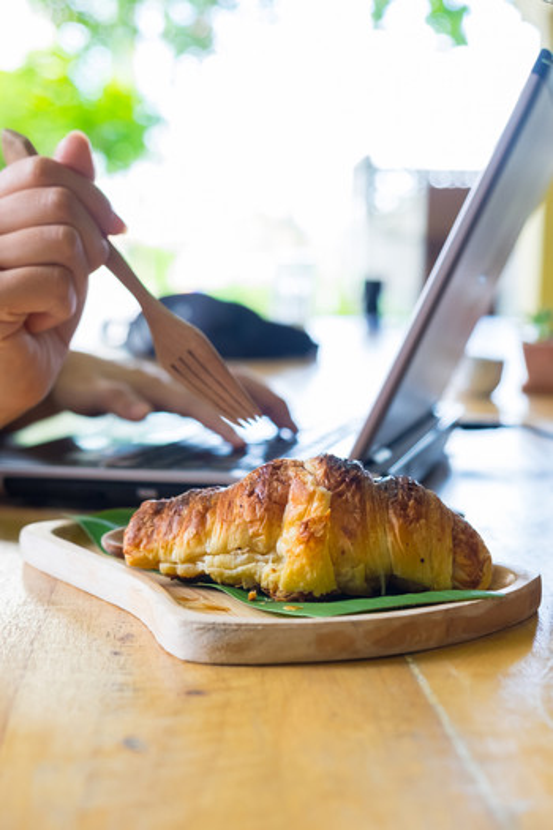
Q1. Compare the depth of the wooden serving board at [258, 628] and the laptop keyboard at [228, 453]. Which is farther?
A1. laptop keyboard

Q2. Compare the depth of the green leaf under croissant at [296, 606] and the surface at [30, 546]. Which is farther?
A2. surface at [30, 546]

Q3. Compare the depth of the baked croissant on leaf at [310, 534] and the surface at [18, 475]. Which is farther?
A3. surface at [18, 475]

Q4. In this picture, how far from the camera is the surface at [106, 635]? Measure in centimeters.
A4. 59.3

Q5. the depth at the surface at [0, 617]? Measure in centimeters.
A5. 61.3

